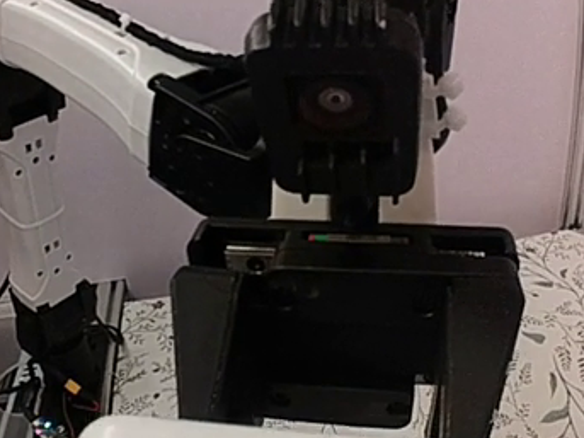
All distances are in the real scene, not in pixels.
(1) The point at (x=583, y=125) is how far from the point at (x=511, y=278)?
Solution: Around 0.808 metres.
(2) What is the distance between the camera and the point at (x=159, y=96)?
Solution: Around 0.276 metres.
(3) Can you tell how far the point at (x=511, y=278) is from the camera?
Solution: Around 0.150 metres.
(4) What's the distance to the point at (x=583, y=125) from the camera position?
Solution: Around 0.833 metres.
